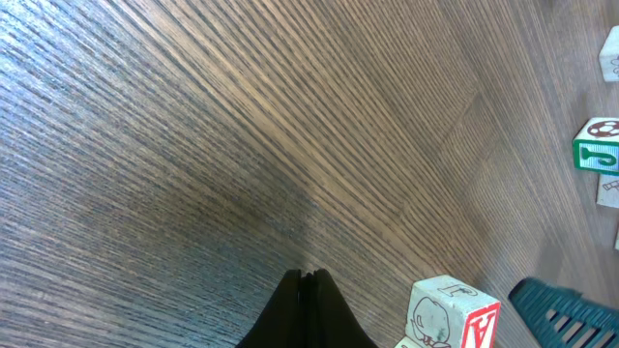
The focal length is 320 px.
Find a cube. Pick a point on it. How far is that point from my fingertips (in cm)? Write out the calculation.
Where the fingertips would meet: pixel (307, 286), depth ~ 9.5 cm
Cube: pixel (596, 140), depth ~ 22.3 cm
Forward = object depth - fingertip depth = 22.3 - 9.5 = 12.8 cm
Right of the fingertips ~ 20.6 cm
Down from the fingertips ~ -5.8 cm
Distance = sqrt(forward**2 + right**2 + down**2) = sqrt(12.8**2 + 20.6**2 + (-5.8)**2) = 24.9 cm
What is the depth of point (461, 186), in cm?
16.8
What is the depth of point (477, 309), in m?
0.141
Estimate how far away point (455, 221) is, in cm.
17.1
